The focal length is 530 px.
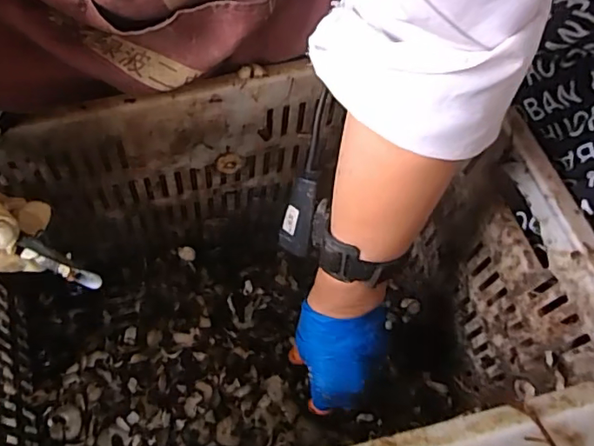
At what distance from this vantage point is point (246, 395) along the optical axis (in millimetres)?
519

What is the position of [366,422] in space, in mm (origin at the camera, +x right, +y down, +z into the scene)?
(65, 203, 542)

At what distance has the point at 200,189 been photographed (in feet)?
1.674

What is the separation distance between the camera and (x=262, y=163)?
510mm

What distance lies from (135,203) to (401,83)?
30.8 cm

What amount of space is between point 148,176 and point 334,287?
0.195 metres

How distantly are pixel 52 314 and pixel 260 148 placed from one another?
1.006ft

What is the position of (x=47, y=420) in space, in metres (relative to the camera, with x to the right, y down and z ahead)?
(-0.256, 0.201, 0.500)

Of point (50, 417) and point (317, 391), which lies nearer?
point (317, 391)

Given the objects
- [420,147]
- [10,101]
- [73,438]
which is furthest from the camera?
[73,438]

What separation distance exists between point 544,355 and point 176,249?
1.259 ft

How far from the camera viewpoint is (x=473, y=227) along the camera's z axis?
49.1 cm

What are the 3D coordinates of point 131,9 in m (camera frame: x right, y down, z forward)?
(-0.108, -0.136, 0.328)

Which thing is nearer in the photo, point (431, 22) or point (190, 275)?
point (431, 22)

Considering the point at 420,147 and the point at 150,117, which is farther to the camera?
the point at 150,117

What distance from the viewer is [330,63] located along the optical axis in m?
0.305

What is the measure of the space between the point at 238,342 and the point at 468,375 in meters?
0.237

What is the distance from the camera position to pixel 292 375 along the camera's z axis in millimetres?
548

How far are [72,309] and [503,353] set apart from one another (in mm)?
441

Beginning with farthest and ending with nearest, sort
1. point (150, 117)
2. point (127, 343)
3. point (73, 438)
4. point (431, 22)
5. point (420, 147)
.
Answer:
1. point (127, 343)
2. point (73, 438)
3. point (150, 117)
4. point (420, 147)
5. point (431, 22)

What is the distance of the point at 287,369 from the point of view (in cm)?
55.0

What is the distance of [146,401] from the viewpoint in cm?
50.4

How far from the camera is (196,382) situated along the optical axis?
511 mm
